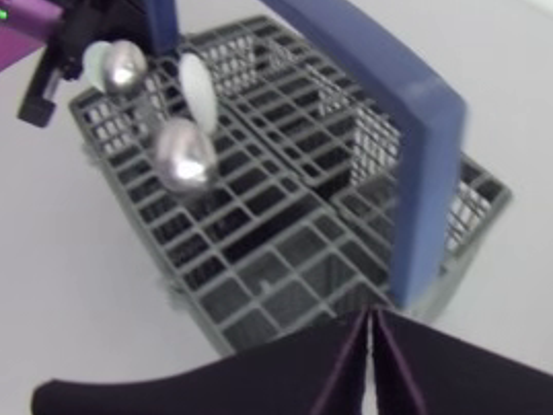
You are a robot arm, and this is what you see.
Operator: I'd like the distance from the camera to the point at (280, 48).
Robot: 280 mm.
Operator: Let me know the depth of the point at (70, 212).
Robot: 371 mm.
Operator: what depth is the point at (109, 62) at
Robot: 242 mm.
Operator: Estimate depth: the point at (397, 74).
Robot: 114 mm.
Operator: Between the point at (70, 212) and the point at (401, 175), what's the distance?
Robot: 323 mm.
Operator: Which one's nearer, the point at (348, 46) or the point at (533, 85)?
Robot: The point at (348, 46).
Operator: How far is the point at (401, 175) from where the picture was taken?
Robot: 126 mm.
